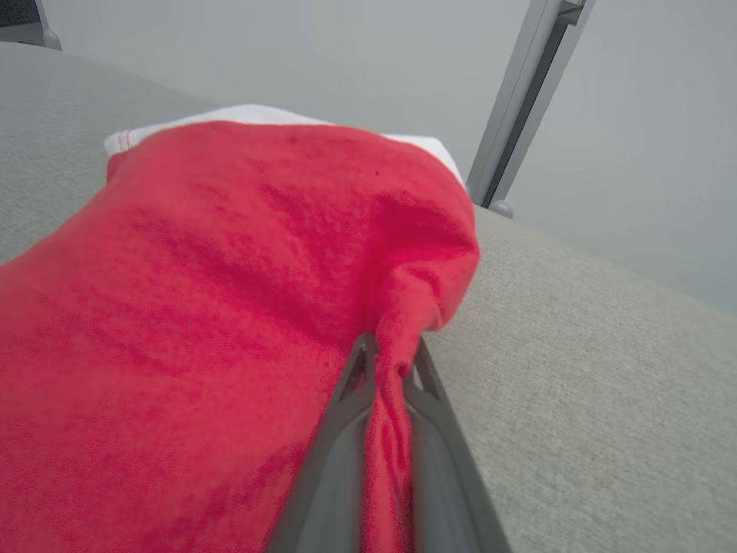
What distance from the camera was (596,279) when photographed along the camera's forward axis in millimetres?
238

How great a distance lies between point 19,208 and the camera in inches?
7.06

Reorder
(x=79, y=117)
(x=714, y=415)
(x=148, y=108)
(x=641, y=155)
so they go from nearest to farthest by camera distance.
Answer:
(x=714, y=415)
(x=79, y=117)
(x=148, y=108)
(x=641, y=155)

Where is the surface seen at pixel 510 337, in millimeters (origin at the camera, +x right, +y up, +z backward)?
(66, -28, -172)

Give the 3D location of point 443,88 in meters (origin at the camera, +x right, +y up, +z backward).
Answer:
(0.107, 0.266, -0.558)

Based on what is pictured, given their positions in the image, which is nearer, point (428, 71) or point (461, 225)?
point (461, 225)

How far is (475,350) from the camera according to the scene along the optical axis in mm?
161

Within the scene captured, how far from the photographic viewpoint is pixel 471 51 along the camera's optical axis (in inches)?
20.31

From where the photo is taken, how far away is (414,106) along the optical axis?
59.0 cm

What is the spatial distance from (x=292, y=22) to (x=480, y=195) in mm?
394

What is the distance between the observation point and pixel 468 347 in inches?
6.36

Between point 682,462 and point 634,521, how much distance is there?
0.138 ft

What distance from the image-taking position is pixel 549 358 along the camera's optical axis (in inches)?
6.55

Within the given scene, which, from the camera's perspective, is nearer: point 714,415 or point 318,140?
point 318,140

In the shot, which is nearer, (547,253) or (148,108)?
(547,253)

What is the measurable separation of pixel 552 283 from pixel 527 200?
404 millimetres

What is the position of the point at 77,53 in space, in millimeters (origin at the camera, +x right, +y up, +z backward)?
(-639, 491, -869)

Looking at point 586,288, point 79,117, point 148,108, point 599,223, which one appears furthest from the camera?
point 599,223

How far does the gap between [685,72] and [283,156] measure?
0.527 metres

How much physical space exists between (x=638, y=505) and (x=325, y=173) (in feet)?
0.490

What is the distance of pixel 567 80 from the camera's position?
1.580ft

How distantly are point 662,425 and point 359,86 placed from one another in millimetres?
600

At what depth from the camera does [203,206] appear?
0.363ft
